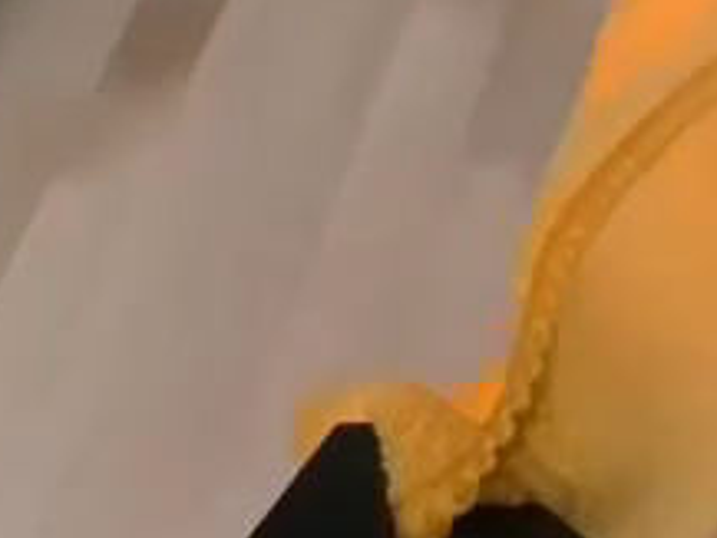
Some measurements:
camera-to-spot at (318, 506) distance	3.3 inches
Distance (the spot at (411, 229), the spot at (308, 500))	15.2 inches
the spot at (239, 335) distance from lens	18.0 inches
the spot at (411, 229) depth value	18.4 inches
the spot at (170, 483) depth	17.0 inches
